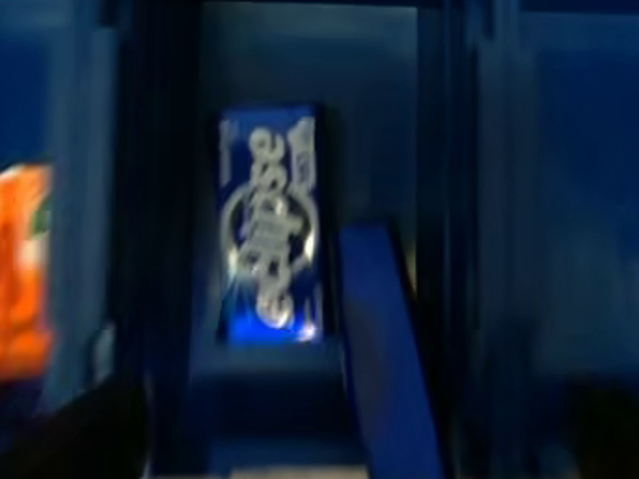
Q: Distance from the jaw tips to the blue pack at 269,226 along the approach axis (millimeters)?
A: 94
Q: Looking at the image, is the blue pack at 269,226 situated on the gripper's left or right?
A: left
